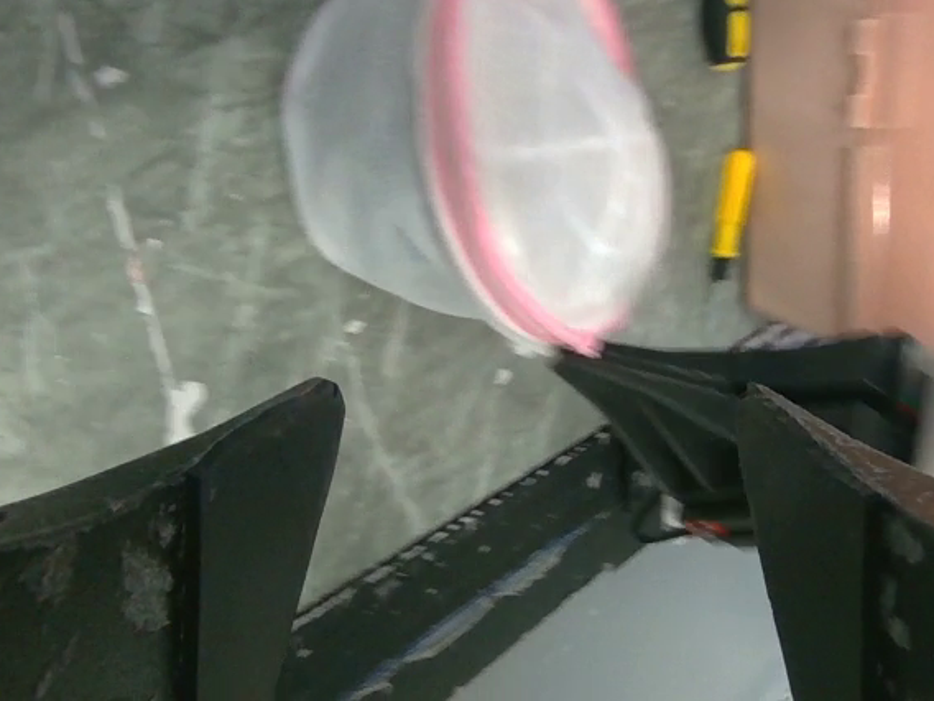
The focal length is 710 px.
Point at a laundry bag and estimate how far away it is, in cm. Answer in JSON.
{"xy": [477, 158], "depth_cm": 21.5}
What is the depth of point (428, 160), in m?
0.211
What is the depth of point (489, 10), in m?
0.222
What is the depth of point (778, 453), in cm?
11.9
